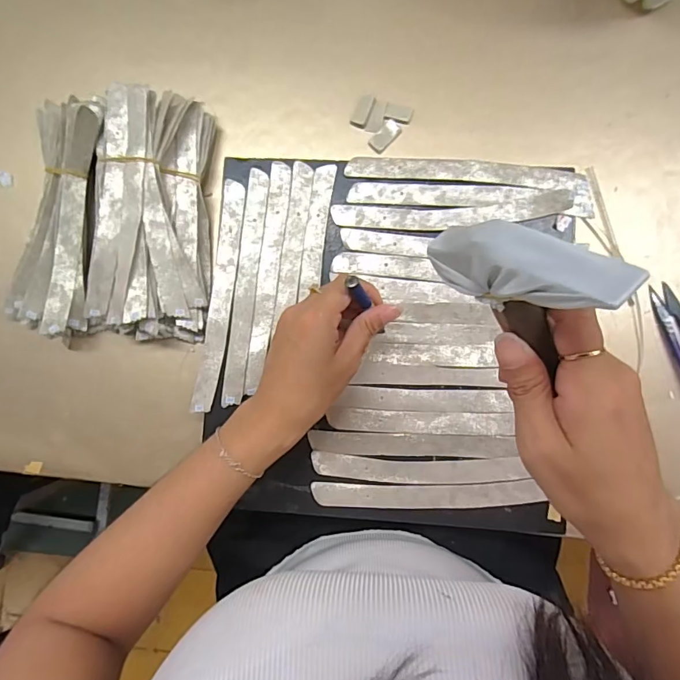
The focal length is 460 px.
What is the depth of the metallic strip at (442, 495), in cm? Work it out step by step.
Edges: (313, 498), (543, 492)
Real size ≈ 18.8 cm
Size in pixels = √((543 − 313)² + (498 − 492)²) = 230 px
Distance from the camera = focal length × real size ÷ size in pixels = 460 × 18.8 ÷ 230 = 37.6 cm
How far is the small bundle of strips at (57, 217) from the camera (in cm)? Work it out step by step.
Edges: (70, 96), (51, 337)
Real size ≈ 21.6 cm
Size in pixels = √((70 − 51)² + (337 − 96)²) = 242 px
Distance from the camera = focal length × real size ÷ size in pixels = 460 × 21.6 ÷ 242 = 41.1 cm
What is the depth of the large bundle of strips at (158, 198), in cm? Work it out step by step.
Edges: (164, 93), (145, 340)
Real size ≈ 21.9 cm
Size in pixels = √((164 − 145)² + (340 − 93)²) = 248 px
Distance from the camera = focal length × real size ÷ size in pixels = 460 × 21.9 ÷ 248 = 40.6 cm
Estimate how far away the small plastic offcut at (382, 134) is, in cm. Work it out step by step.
Edges: (397, 122), (372, 150)
Real size ≈ 3.4 cm
Size in pixels = √((397 − 372)² + (150 − 122)²) = 38 px
Distance from the camera = focal length × real size ÷ size in pixels = 460 × 3.4 ÷ 38 = 41.2 cm
